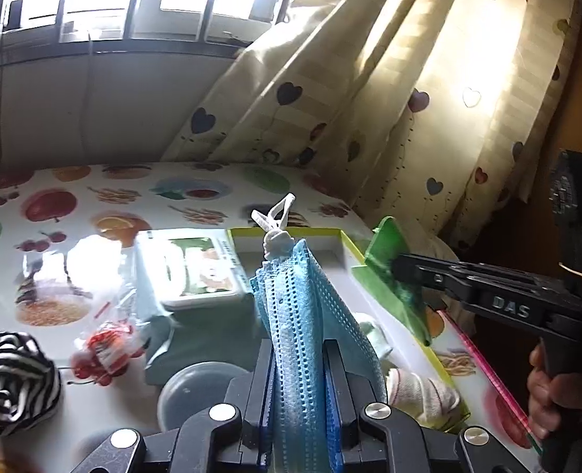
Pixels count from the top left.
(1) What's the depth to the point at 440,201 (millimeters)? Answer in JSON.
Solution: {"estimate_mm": 819}
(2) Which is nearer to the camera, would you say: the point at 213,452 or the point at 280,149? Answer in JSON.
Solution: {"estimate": "point at 213,452"}
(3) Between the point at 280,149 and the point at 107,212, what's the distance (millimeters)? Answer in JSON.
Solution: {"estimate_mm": 361}
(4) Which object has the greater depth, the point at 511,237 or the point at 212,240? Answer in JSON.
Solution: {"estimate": "point at 511,237"}
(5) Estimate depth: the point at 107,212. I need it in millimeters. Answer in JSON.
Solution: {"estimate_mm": 387}
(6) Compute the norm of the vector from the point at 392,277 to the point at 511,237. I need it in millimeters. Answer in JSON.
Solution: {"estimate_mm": 886}
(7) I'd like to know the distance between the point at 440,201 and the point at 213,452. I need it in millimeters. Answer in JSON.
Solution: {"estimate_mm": 885}
